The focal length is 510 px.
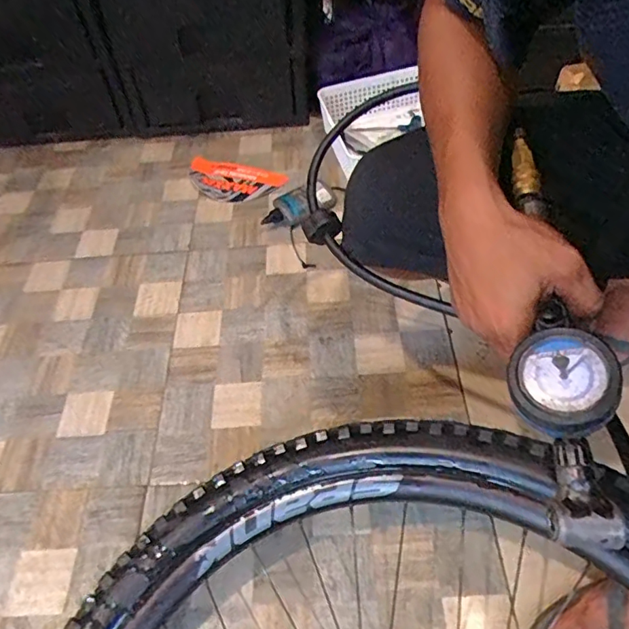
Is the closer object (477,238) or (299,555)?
(477,238)

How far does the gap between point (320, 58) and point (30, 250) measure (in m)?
0.673

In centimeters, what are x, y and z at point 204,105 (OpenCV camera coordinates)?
(-25.6, -48.4, 118.1)

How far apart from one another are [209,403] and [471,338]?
1.221ft

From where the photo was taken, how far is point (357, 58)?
3.225 feet

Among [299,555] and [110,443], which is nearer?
[299,555]

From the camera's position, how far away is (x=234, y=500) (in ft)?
1.690

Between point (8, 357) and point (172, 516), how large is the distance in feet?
1.354

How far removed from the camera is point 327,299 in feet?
2.550

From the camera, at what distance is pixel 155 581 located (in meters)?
0.490

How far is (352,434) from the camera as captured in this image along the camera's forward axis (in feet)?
1.699

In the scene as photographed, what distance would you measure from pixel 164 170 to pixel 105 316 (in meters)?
0.376

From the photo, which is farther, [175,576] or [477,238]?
[175,576]

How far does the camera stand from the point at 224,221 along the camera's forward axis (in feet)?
2.954

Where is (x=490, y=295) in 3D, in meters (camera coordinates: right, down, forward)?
(0.123, -0.013, 0.357)

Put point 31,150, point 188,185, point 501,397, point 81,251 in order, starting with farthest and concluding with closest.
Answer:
point 31,150 > point 188,185 > point 81,251 > point 501,397

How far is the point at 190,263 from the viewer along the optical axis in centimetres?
85.6

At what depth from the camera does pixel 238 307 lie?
31.03 inches

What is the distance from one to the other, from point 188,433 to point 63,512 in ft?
0.548

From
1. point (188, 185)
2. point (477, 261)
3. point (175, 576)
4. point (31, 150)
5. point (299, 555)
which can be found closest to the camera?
point (477, 261)

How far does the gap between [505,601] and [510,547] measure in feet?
0.179

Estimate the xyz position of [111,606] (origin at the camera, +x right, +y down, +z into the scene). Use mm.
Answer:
(-192, 275, 481)

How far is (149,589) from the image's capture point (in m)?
0.488
